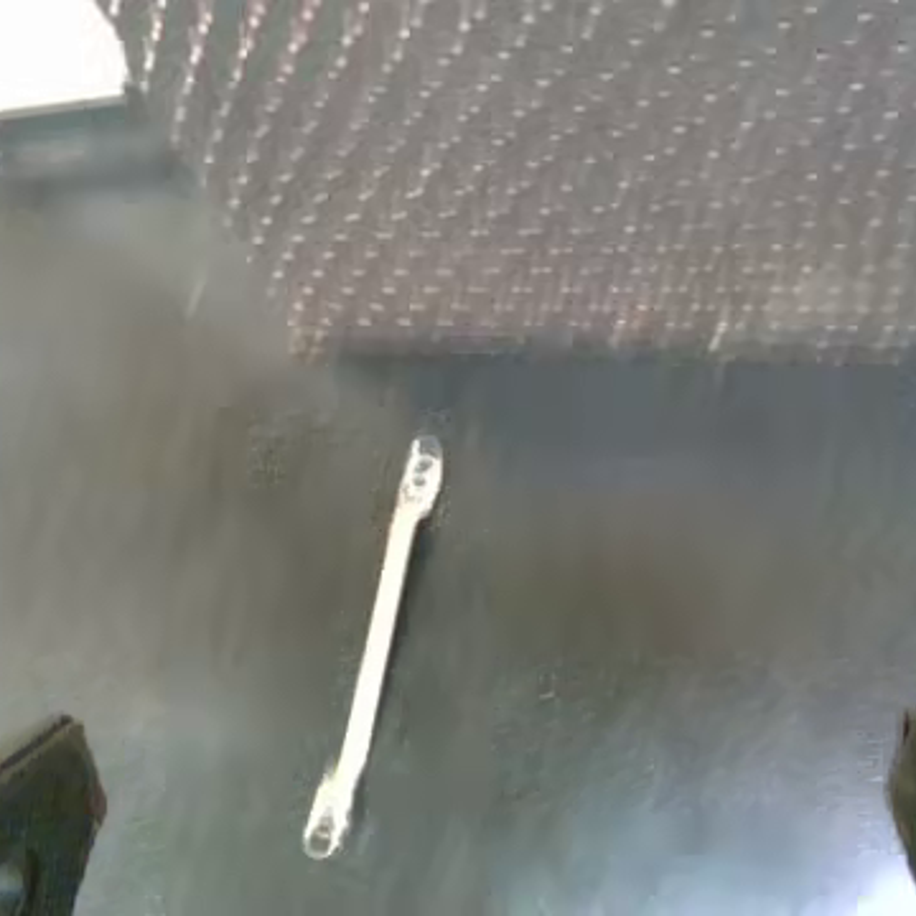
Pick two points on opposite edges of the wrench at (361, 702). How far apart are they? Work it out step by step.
Physical span ≈ 22.1 cm
Edges: (318, 859), (434, 437)
Span in the image = √((434 − 318)² + (859 − 437)²) = 438 px
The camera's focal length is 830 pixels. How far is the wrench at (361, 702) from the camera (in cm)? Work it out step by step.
Depth = focal length × physical span ÷ span in the image = 830 × 22.1 ÷ 438 = 41.9 cm
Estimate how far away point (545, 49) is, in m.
0.313
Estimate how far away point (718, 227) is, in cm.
36.2
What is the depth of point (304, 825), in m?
0.392
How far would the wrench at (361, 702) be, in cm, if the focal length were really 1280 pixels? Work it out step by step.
Depth = focal length × physical span ÷ span in the image = 1280 × 22.1 ÷ 438 = 64.6 cm
